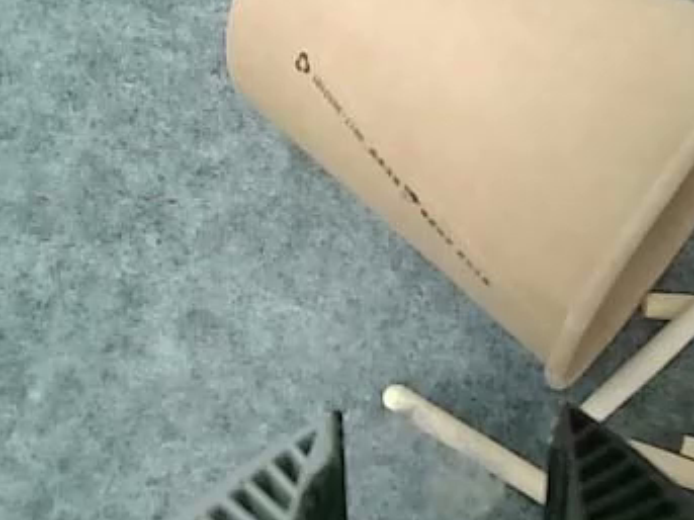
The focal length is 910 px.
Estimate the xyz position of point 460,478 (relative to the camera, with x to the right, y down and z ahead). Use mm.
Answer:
(21, 41, 167)

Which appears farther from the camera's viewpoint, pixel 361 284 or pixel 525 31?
pixel 361 284

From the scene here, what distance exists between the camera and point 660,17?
131 millimetres

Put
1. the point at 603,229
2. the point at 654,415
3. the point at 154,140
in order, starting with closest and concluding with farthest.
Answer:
the point at 603,229 → the point at 654,415 → the point at 154,140

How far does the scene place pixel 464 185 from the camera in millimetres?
139

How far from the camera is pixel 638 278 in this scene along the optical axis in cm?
17.0

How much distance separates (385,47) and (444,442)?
0.072 m

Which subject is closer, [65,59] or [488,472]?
[488,472]

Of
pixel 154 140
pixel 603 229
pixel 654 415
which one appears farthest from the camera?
pixel 154 140

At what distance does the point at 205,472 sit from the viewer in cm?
17.6

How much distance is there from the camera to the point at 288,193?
0.190 meters

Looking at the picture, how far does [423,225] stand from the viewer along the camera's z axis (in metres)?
0.151

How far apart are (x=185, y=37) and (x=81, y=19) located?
2.3 centimetres

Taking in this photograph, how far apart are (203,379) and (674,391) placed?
0.298 ft

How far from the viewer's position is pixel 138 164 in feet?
0.646

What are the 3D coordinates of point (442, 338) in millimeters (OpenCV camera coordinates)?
(19, 16, 179)

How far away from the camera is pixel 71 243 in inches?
7.59

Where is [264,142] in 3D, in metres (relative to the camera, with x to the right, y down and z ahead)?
(-0.017, -0.024, 0.195)

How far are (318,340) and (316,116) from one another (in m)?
0.045

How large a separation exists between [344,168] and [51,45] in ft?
0.271

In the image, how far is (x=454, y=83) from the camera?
5.46 inches

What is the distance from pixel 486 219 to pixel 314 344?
0.056 meters

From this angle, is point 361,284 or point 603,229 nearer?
point 603,229
